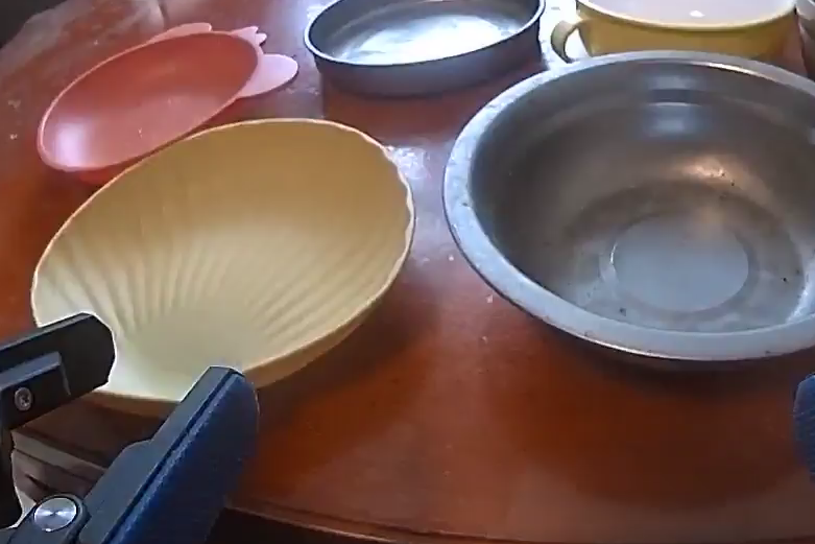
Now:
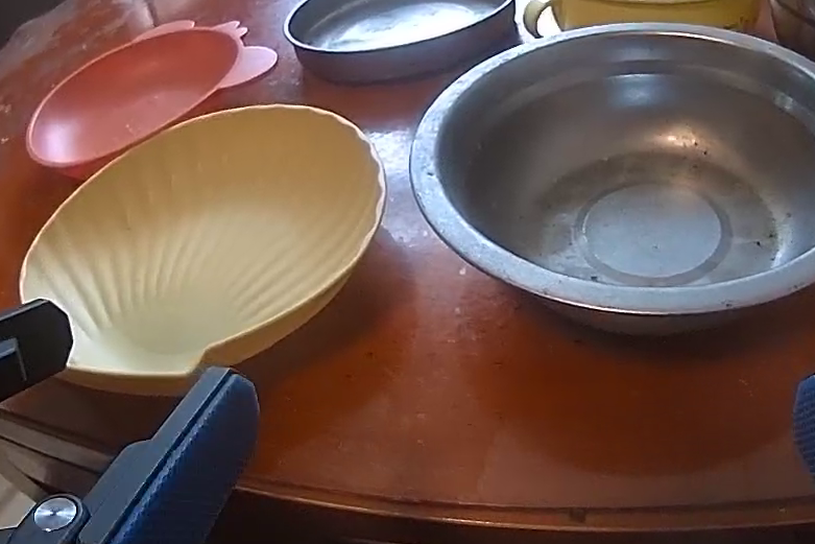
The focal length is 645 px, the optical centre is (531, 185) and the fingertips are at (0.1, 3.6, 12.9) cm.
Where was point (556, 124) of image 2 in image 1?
[585, 151]
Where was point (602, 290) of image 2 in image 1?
[634, 331]
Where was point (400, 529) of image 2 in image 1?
out of view
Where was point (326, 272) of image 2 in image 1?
[352, 295]
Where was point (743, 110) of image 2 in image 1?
[774, 144]
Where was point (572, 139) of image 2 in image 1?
[600, 166]
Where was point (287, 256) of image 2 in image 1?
[310, 277]
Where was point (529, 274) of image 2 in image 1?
[560, 309]
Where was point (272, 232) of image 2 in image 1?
[294, 251]
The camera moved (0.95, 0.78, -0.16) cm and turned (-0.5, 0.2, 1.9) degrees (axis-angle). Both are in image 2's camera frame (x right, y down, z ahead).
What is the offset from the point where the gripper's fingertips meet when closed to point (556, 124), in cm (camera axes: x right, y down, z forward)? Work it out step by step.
In image 1: (585, 151)
Lens distortion: small
Corrected for the turn = (585, 151) rotated by (0.5, -0.2, -1.9) degrees = (582, 144)
Disparity in x = 582 - 556 = 26 px
Pixels from centre = 582 - 531 = 51 px
Depth = (focal length * move right - pixels from centre * move ahead) / disparity = (645 * 0.95 - 51 * (-0.16)) / 26 = (612.75 - (-8.16)) / 26 = 620.91 / 26 = 23.9 cm
Right of the camera = (x - centre x) * depth / focal length = (556 - 531) * 23.9 / 645 = 0.9 cm
Down from the camera = (y - centre y) * depth / focal length = (124 - 185) * 23.9 / 645 = -2.3 cm
Offset = (right, down, depth) - fingertips = (0.9, -2.3, 23.9) - (0.1, 3.6, 12.9) = (0.8, -5.9, 11.0) cm
Between the fingers? no
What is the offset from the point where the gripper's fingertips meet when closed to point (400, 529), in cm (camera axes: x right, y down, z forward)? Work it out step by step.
In image 1: out of view, so can't triangulate
Depth ~ 15.0 cm
Right of the camera ~ -3.5 cm
Down from the camera ~ 9.1 cm
Offset = (right, down, depth) - fingertips = (-3.5, 9.1, 15.0) - (0.1, 3.6, 12.9) = (-3.6, 5.5, 2.1) cm
Between the fingers? no
